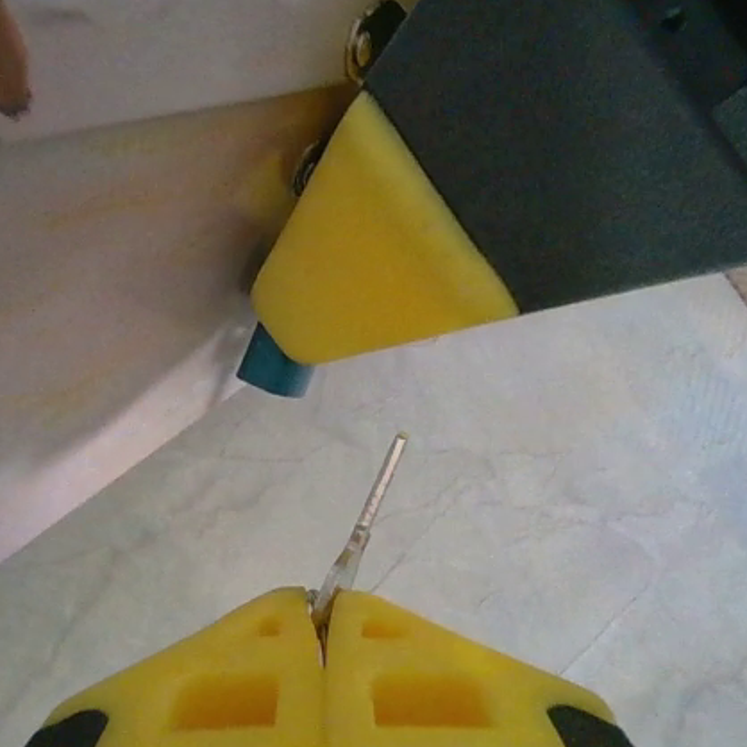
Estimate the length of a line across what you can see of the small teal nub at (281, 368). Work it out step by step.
Real span ≈ 1.2 cm
Endpoints: (246, 350), (307, 381)
Span in pixels = √((307 - 246)² + (381 - 350)²) = 68 px
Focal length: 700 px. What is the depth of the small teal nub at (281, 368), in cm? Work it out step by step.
Depth = focal length · real span / span in pixels = 700 · 1.2 / 68 = 12.4 cm
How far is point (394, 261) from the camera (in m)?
0.093
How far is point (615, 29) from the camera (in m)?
0.072
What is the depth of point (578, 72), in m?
0.075
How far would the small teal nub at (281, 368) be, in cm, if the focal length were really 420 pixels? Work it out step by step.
Depth = focal length · real span / span in pixels = 420 · 1.2 / 68 = 7.4 cm
